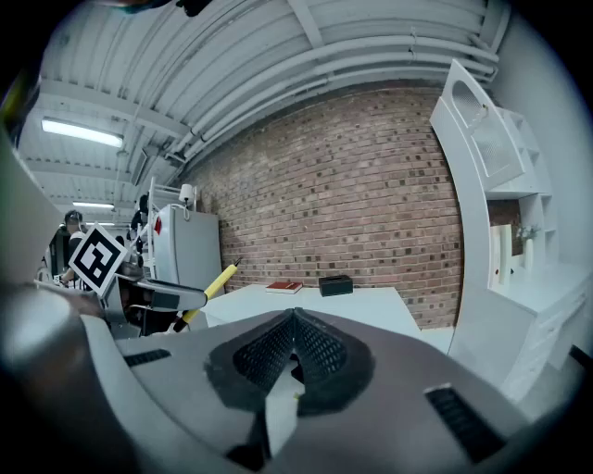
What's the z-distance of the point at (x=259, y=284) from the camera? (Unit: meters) about 1.239 meters
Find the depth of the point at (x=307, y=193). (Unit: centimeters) about 106.1 centimeters
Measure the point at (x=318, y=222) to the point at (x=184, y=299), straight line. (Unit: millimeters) about 950 millimeters
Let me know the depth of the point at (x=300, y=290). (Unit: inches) about 39.5 inches
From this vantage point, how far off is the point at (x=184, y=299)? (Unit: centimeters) about 15.2 centimeters
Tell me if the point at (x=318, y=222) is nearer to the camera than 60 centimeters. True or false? false
